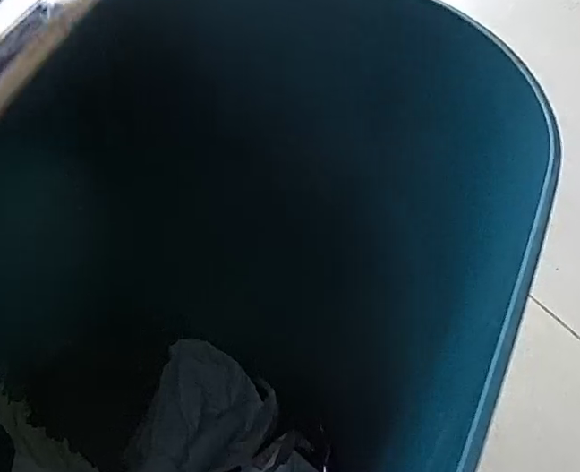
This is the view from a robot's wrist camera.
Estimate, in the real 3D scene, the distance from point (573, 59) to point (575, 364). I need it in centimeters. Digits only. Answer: 40.9
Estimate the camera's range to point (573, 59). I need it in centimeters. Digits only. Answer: 69.9
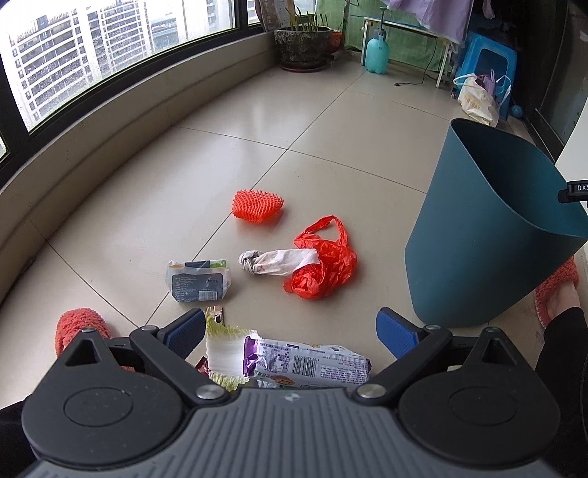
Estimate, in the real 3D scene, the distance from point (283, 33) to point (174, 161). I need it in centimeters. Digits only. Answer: 88.3
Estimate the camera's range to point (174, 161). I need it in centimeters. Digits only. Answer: 71.9
